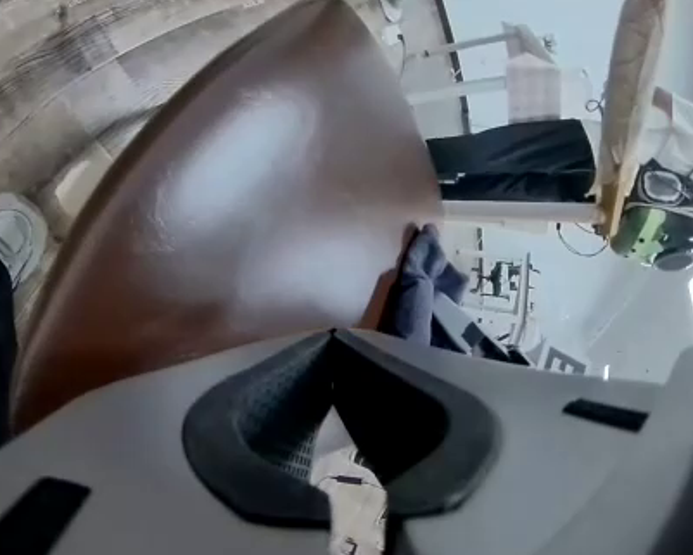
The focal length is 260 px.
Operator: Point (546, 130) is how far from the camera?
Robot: Approximately 75.6 centimetres.
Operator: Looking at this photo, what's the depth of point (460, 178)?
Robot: Approximately 102.0 centimetres.
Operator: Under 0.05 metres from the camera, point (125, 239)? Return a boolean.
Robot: False
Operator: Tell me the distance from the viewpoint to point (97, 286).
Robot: Approximately 7.0 centimetres.
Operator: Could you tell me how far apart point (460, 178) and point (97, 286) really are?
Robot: Approximately 118.8 centimetres.
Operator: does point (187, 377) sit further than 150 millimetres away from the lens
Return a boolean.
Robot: False
